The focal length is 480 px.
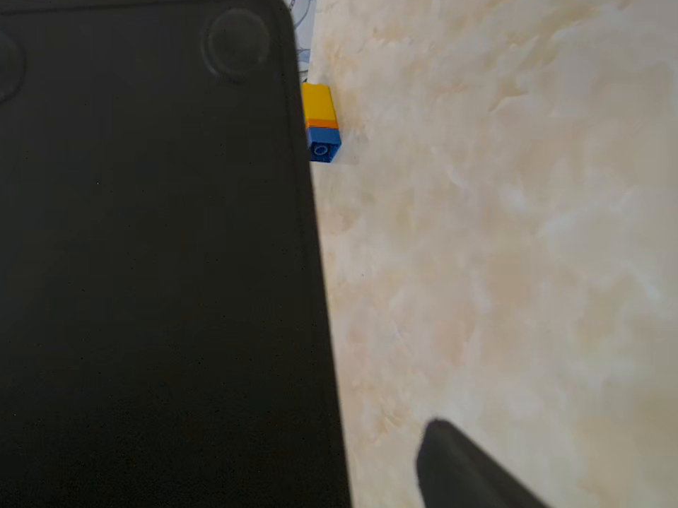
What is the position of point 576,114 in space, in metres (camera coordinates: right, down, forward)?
(0.105, -0.063, 0.262)

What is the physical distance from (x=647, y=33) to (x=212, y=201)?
227 mm

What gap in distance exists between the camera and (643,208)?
23.8 centimetres

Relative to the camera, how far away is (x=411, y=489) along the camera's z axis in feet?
1.255

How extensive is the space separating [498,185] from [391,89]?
0.463ft

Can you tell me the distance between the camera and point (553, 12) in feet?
0.889

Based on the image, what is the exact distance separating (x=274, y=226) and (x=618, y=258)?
0.207 meters

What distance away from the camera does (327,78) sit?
51.9 centimetres

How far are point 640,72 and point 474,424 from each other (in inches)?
7.43

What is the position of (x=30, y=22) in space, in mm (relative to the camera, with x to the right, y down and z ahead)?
(-44, -31, 57)

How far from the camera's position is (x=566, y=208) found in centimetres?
26.8

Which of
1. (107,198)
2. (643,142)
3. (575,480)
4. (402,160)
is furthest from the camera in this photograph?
(402,160)

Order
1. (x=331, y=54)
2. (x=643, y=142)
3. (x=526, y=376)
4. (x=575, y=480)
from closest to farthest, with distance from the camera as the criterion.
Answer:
1. (x=643, y=142)
2. (x=575, y=480)
3. (x=526, y=376)
4. (x=331, y=54)

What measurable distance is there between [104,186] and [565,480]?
26.7 cm

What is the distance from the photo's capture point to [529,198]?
0.940 ft

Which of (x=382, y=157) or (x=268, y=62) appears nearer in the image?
(x=268, y=62)

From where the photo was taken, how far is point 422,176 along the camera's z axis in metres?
0.368

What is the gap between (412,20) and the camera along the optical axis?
378mm

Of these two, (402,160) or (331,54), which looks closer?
(402,160)

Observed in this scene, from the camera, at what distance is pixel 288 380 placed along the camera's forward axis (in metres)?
0.082

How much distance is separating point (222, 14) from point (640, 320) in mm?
221

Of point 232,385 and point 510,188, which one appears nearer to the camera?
point 232,385

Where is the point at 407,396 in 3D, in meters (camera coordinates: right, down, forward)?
(0.041, 0.091, 0.384)
